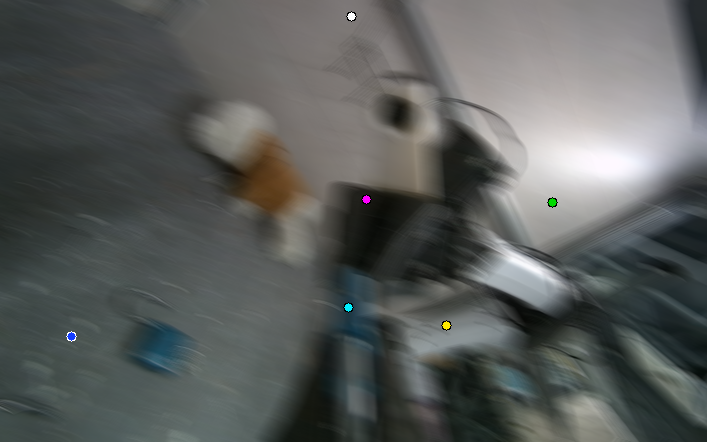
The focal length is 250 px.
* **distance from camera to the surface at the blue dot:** 0.207 m
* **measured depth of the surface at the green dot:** 0.654 m
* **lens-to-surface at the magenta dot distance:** 0.178 m
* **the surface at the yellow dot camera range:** 0.422 m
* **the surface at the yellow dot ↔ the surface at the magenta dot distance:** 0.345 m
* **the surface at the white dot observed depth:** 0.566 m
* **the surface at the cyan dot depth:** 0.085 m
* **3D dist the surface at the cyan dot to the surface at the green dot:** 0.780 m
